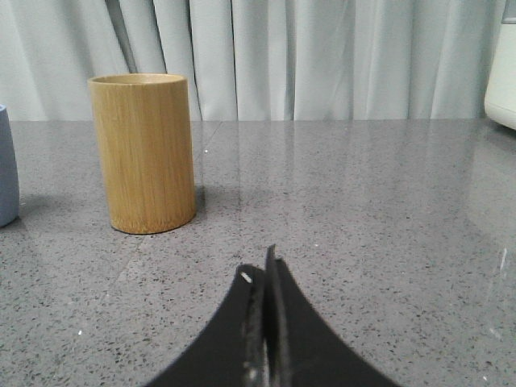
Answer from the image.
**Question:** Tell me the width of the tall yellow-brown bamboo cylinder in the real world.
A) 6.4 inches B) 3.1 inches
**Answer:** B) 3.1 inches

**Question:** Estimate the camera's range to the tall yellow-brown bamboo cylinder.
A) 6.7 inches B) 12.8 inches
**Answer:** B) 12.8 inches

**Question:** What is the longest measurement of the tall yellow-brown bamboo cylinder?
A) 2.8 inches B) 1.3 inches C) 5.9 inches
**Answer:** C) 5.9 inches

